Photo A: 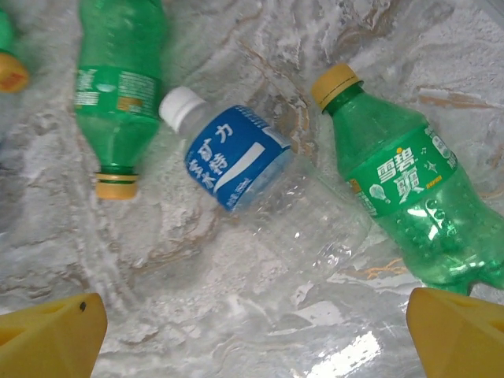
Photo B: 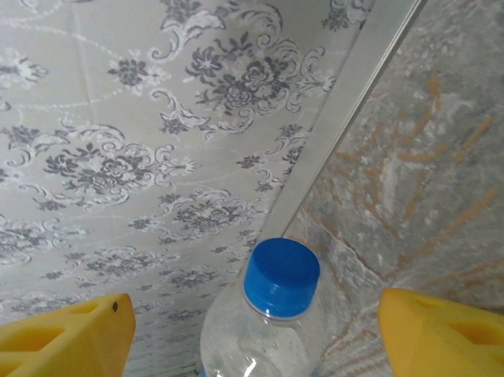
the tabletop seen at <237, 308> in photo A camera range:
25.5 centimetres.
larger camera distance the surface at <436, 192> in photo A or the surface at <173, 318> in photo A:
The surface at <173, 318> in photo A.
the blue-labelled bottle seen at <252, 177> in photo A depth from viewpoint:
18.6 centimetres.
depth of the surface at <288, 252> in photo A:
24.5 centimetres.
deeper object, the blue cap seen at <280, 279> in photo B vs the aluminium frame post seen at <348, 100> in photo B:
The aluminium frame post.
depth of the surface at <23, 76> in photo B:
11.4 centimetres.
